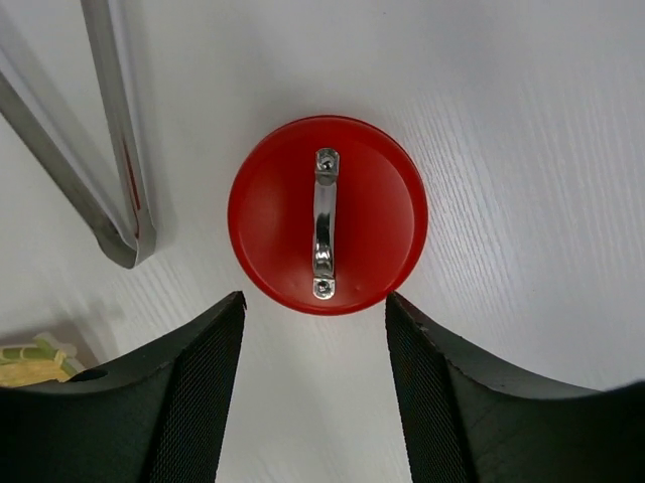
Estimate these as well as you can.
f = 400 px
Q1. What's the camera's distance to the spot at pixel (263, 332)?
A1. It's 24.1cm away.

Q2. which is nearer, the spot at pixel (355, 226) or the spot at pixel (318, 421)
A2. the spot at pixel (355, 226)

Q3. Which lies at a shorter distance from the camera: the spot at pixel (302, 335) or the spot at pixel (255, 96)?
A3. The spot at pixel (255, 96) is the nearer one.

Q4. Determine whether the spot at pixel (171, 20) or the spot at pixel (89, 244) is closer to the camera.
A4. Pretty sure it's the spot at pixel (171, 20).

